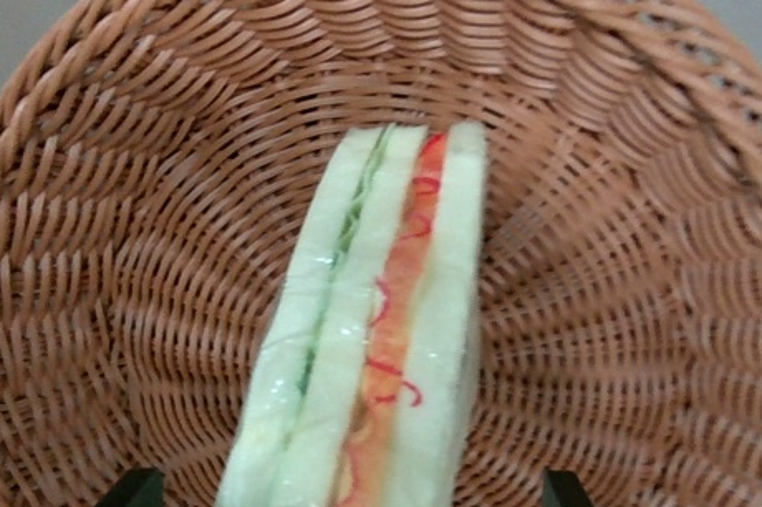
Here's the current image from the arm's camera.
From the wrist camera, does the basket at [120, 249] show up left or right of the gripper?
left

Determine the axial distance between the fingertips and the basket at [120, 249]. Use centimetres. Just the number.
9.1

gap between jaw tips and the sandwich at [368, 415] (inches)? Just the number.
0.9

